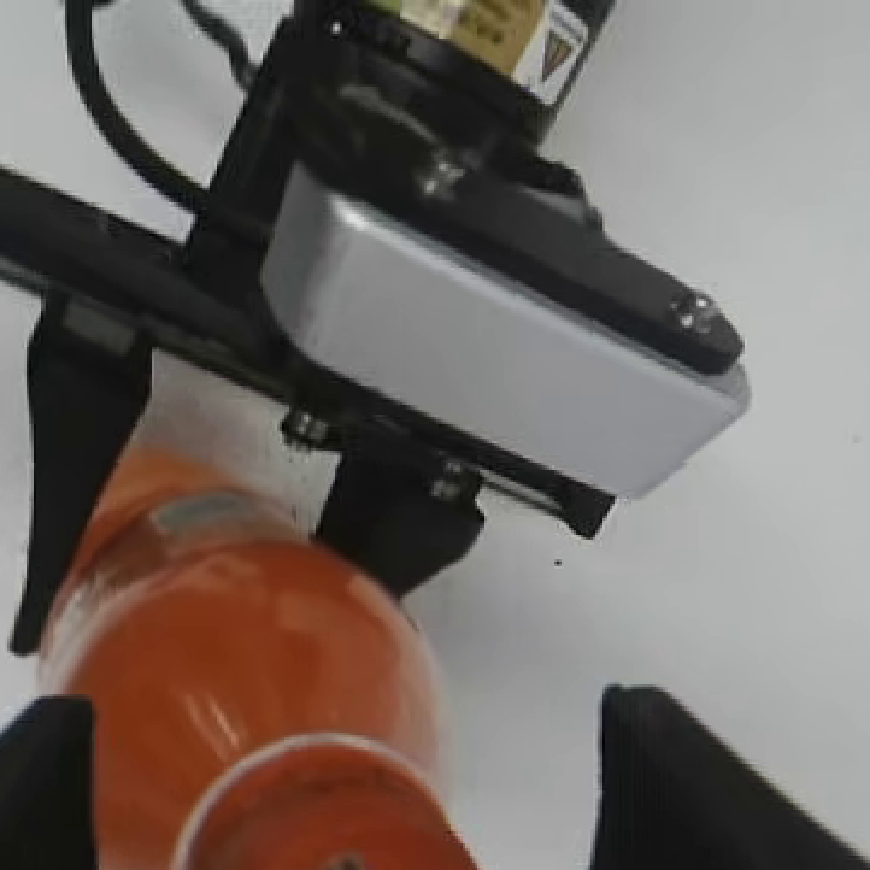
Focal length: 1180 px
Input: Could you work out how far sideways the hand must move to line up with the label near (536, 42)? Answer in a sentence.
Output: Laterally, the label near (536, 42) lies away from the gripper tips by 3.4cm to the right.
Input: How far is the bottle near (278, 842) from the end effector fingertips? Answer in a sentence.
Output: The distance from the fingertips to the bottle near (278, 842) is 1.5cm.
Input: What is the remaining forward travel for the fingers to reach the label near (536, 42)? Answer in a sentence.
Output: In the gripper's forward direction, the gap from the tips to the label near (536, 42) measures 12.2cm.
